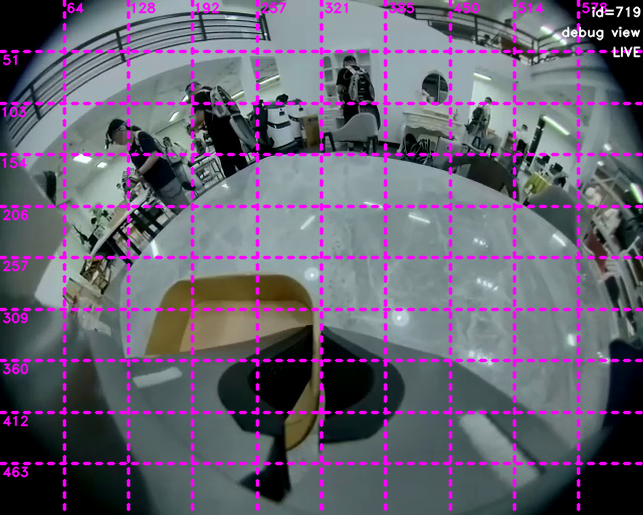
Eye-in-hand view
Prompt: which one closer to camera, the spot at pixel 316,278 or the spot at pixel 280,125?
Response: The spot at pixel 316,278

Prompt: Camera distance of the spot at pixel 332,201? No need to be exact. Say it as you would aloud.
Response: Twenty-five centimetres

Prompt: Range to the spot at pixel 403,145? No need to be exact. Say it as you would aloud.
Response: Two hundred four centimetres

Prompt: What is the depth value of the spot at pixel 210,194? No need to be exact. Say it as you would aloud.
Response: Thirty-seven centimetres

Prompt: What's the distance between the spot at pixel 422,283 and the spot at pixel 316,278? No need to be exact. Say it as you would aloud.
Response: Twelve centimetres

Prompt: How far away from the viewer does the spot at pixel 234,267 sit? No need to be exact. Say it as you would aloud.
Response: Twenty centimetres

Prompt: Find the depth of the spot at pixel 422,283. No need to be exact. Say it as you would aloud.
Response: Fifteen centimetres

